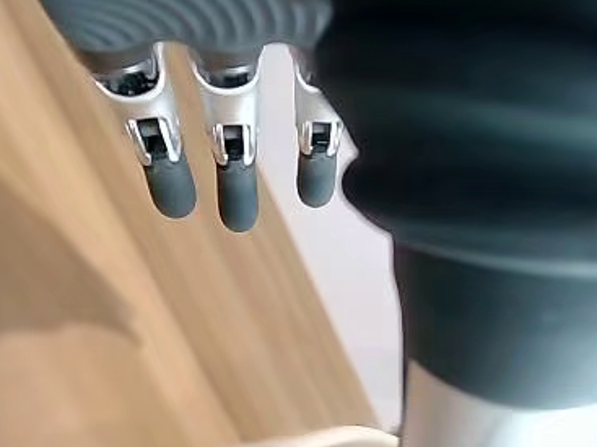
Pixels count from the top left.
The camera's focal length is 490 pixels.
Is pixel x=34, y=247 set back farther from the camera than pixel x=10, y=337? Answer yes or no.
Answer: Yes
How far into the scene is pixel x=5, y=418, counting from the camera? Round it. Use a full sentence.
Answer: The scene depth at pixel x=5, y=418 is 8 cm.
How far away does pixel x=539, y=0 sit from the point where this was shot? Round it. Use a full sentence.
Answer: Pixel x=539, y=0 sits 5 cm from the camera.
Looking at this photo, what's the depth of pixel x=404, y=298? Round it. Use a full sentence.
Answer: The scene depth at pixel x=404, y=298 is 7 cm.
